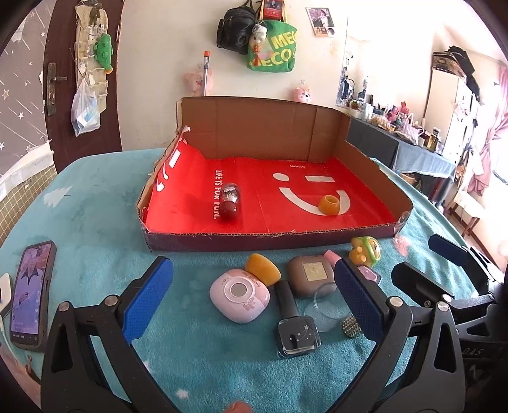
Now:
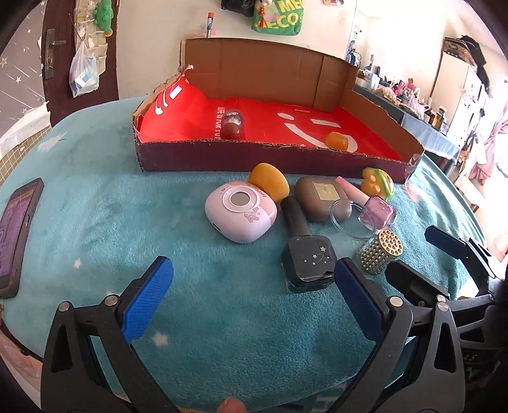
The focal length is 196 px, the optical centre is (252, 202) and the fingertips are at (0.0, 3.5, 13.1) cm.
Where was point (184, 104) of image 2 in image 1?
[184, 172]
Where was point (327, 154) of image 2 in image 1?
[316, 234]
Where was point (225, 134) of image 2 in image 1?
[223, 212]
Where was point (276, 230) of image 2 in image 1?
[269, 310]
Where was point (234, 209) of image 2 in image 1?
[234, 300]
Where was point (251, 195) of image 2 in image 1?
[247, 286]
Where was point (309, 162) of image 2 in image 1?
[301, 240]
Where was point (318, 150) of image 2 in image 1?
[308, 234]
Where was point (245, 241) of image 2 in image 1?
[244, 322]
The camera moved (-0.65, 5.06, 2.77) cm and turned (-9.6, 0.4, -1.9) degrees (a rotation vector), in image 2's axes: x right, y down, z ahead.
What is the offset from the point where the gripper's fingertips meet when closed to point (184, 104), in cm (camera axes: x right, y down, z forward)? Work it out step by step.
Same point in image 1: (184, 172)
Lens distortion: too large to triangulate
Estimated depth ≈ 27.0 cm
Right of the camera ≈ -10.7 cm
Down from the camera ≈ -15.5 cm
Offset = (right, down, depth) - fingertips = (-10.7, -15.5, 27.0) - (0.0, 3.5, 13.1) = (-10.7, -19.0, 13.9) cm
Between the fingers? no
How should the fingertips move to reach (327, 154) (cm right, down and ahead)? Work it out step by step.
Same point in image 1: (316, 234)
Lens distortion: too large to triangulate
Estimated depth ≈ 18.0 cm
Right of the camera ≈ 7.4 cm
Down from the camera ≈ -4.8 cm
Offset = (right, down, depth) - fingertips = (7.4, -4.8, 18.0) - (0.0, 3.5, 13.1) = (7.4, -8.3, 4.9) cm
Between the fingers? no
